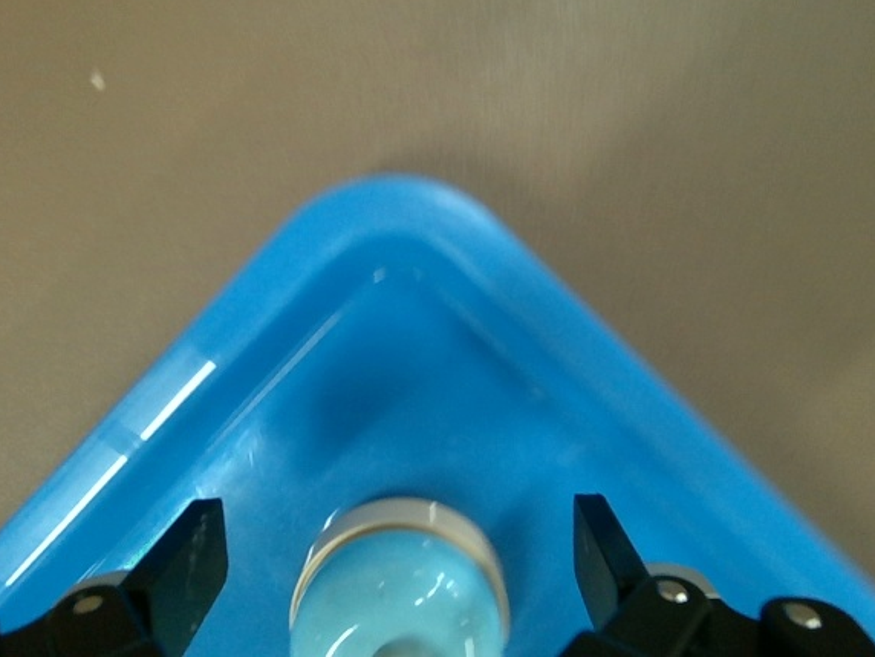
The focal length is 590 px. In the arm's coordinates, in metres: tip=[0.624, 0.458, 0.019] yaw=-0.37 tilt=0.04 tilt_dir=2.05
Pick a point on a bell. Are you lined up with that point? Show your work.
Bell: at (398, 584)
Where the gripper would land: (403, 481)
Offset right in the picture ≈ 0.000 m
Offset up in the picture ≈ -0.016 m
Picture right, in the arm's axes = (cos(yaw), sin(yaw)) = (cos(-0.37), sin(-0.37)) = (0.932, -0.362)
Picture up, in the arm's axes = (-sin(yaw), cos(yaw)) = (0.362, 0.932)
Move = offset right × picture right + offset up × picture up = 0.000 × (0.932, -0.362) + (-0.016) × (0.362, 0.932) = (-0.006, -0.015) m
New position = tip + move = (0.624, 0.458) + (-0.006, -0.015) = (0.618, 0.443) m
Length of the move = √((-0.006)² + (-0.015)²) = 0.016 m
Lined up (within 0.02 m)? 0.016 < 0.02, so yes
